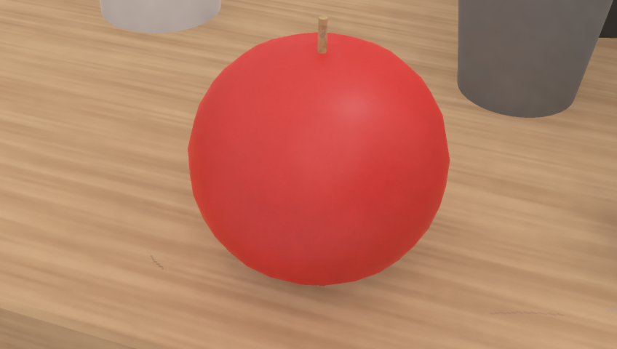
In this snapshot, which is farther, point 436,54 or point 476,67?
point 436,54

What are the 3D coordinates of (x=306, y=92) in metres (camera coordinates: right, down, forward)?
(0.000, -0.021, 0.213)

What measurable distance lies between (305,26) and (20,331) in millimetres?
211

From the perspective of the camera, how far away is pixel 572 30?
1.011 feet

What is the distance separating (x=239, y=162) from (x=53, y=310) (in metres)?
0.077

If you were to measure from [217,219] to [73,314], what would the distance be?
5.4 cm

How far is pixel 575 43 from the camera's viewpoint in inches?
12.32

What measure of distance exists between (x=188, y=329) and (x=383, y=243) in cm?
6.3

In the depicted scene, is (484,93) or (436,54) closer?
(484,93)

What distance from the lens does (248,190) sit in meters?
0.214

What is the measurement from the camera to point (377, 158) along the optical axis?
0.211 meters

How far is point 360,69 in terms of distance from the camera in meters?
0.220

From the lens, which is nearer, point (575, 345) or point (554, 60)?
point (575, 345)

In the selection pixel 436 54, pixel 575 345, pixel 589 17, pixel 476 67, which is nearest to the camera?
pixel 575 345

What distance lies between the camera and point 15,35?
385 mm

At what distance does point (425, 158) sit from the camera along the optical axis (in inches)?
8.66

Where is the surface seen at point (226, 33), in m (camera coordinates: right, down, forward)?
(-0.039, -0.068, 0.391)

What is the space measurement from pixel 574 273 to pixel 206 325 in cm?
11.7

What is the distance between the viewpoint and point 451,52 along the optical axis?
1.245ft

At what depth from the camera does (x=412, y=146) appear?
0.216m

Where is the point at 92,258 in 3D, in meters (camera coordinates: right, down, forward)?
(-0.069, 0.027, 0.261)

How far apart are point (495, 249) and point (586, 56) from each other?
0.338ft

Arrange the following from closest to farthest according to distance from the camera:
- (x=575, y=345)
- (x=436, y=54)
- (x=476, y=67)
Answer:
(x=575, y=345) → (x=476, y=67) → (x=436, y=54)
